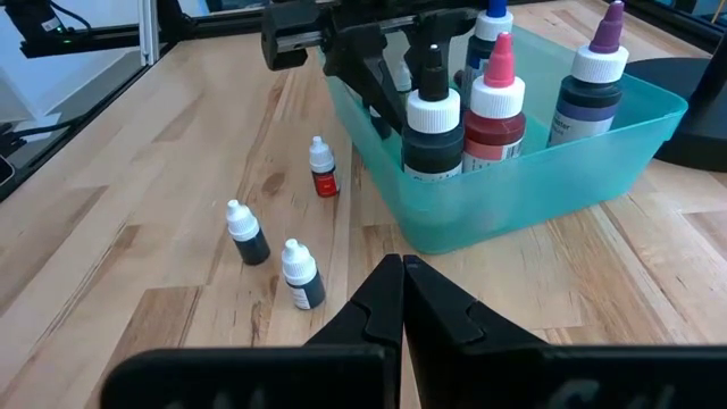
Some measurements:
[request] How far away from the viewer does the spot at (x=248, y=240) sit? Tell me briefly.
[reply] Somewhere near 23.1 centimeters.
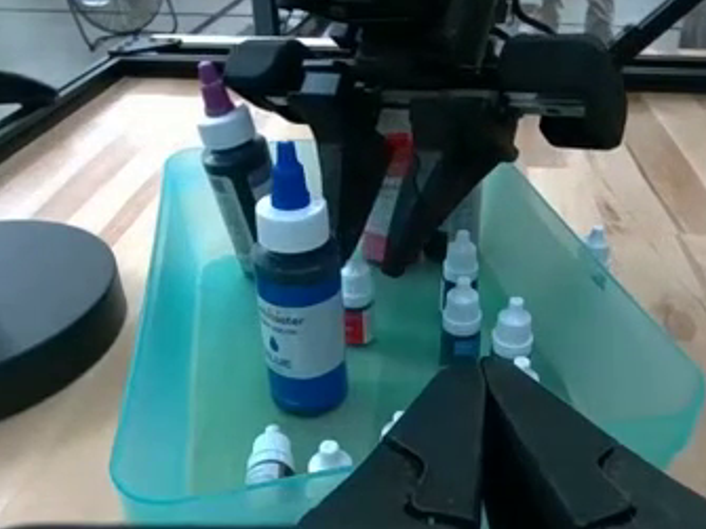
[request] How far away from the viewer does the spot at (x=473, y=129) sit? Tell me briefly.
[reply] Somewhere near 28.1 centimeters.
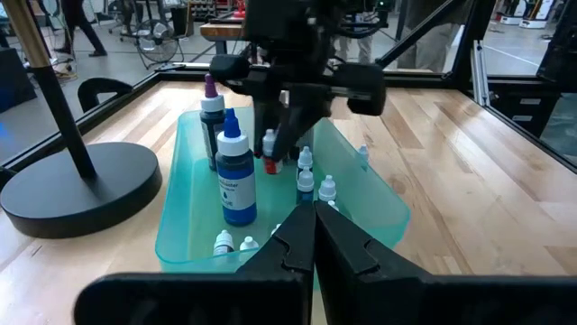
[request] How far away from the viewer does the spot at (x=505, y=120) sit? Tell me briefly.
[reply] Somewhere near 54.7 centimeters.
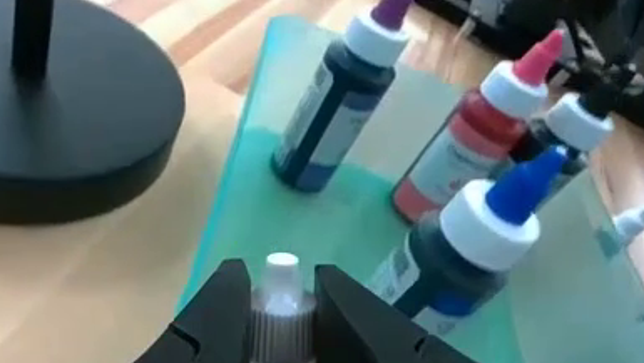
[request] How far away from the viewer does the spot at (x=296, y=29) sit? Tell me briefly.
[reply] Somewhere near 28.6 centimeters.
